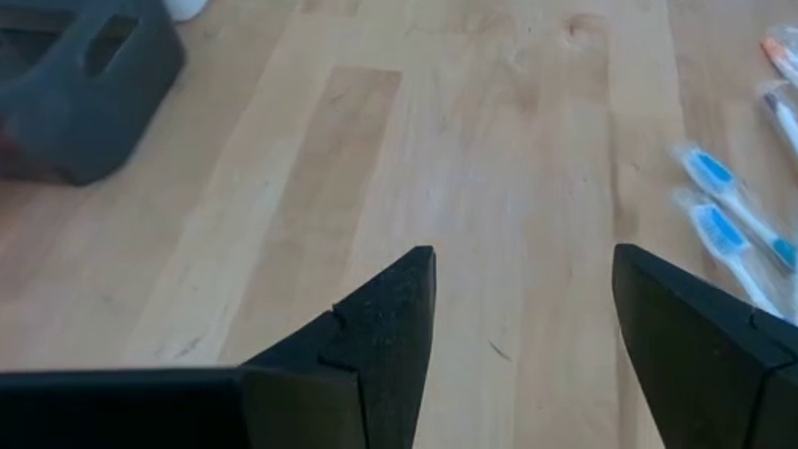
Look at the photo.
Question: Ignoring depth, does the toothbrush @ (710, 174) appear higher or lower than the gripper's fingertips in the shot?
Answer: The toothbrush @ (710, 174) is higher in the shot.

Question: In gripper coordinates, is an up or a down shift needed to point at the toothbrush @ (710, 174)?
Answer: The gripper should go down.

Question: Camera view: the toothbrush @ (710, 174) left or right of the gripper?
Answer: Right, judging by the image.

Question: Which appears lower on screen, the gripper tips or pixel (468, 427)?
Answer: Pixel (468, 427) is lower in the 2D image.

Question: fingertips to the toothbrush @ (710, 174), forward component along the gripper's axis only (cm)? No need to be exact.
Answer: 17 centimeters along the approach axis.

